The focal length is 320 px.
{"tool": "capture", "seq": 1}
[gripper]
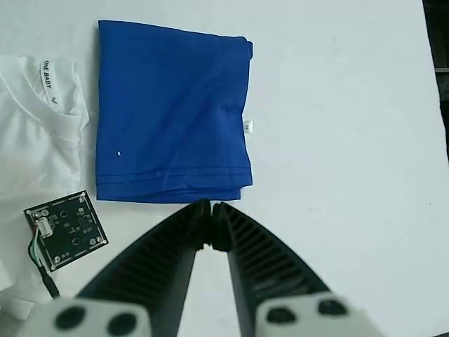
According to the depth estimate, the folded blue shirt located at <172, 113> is 29.2 cm from the camera.
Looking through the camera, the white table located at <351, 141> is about 37.7 cm away.
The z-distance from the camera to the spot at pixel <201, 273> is 30.6 cm.
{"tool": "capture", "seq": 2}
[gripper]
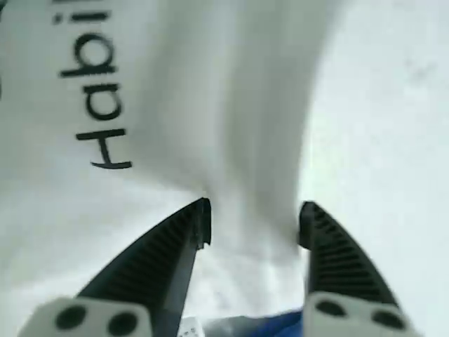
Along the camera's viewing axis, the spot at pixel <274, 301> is 20.4 cm out.
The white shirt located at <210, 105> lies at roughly 16.0 cm from the camera.
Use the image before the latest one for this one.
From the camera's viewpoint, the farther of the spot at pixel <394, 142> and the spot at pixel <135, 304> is the spot at pixel <394, 142>.
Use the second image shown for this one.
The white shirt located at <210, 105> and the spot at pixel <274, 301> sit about 13.1 cm from each other.
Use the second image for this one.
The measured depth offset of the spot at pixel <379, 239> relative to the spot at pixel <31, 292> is 5.7 cm.
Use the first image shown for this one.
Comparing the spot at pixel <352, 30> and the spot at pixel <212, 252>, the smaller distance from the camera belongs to the spot at pixel <212, 252>.
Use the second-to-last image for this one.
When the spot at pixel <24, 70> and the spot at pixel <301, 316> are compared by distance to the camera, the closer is the spot at pixel <301, 316>.
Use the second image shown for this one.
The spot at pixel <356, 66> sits 17.3 cm from the camera.
